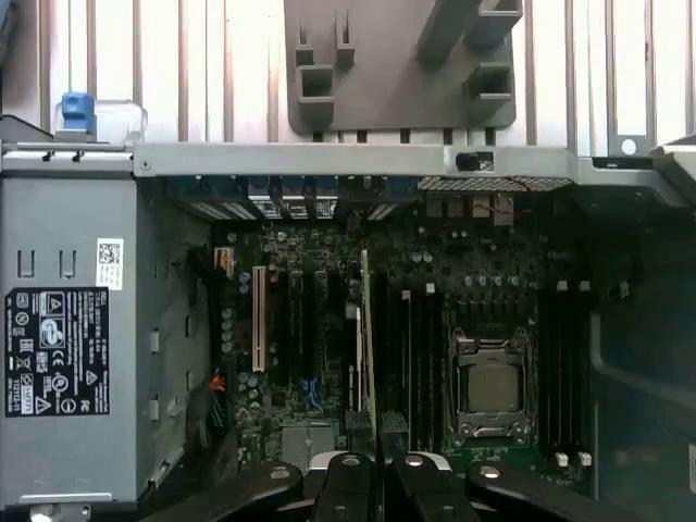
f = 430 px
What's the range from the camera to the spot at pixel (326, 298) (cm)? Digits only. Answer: 36.6
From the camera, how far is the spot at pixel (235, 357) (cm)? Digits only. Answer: 35.8
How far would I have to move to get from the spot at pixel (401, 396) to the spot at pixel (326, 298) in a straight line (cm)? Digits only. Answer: 10.5
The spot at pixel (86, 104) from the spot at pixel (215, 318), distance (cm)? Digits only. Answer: 19.0
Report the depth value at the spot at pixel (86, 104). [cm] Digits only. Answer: 21.9
